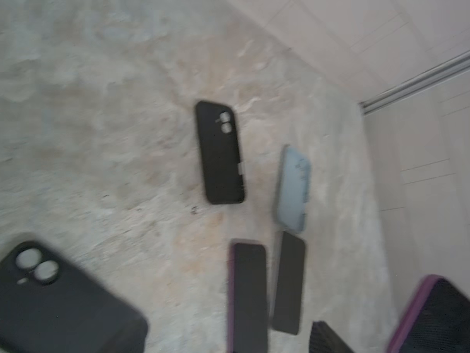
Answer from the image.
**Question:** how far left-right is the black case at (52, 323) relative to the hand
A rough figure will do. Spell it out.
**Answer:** Six inches left.

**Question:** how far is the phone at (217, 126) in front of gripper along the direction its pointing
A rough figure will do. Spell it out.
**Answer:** Fourteen inches.

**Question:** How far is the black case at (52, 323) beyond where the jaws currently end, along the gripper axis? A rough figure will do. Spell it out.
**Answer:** Four inches.

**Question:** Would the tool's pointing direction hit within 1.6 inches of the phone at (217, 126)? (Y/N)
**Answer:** Y.

